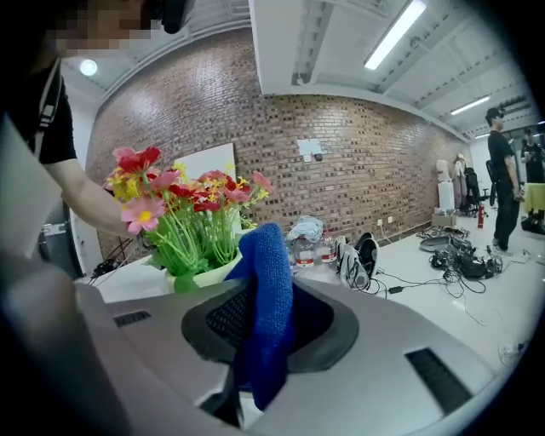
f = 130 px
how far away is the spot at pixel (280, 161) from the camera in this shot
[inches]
60.2 in

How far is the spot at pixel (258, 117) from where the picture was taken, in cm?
147.1 cm

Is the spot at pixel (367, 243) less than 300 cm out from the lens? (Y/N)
Y

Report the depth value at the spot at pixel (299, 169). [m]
1.540 m

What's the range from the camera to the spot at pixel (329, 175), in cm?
154.9 cm

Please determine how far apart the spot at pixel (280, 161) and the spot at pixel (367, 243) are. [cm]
136.8 cm

